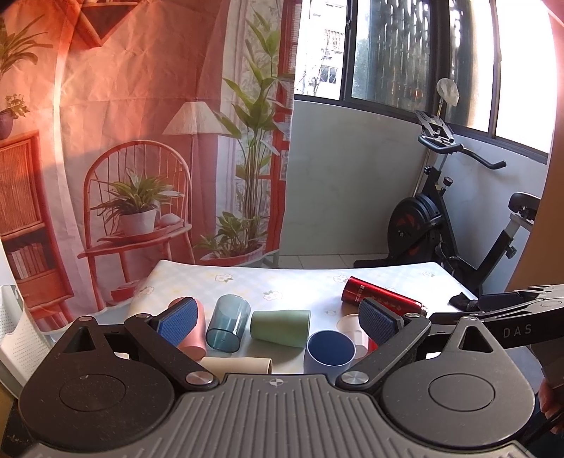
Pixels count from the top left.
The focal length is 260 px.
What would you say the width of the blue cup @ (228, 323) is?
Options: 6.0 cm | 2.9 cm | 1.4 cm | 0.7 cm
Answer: 6.0 cm
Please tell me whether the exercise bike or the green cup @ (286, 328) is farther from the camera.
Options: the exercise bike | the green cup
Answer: the exercise bike
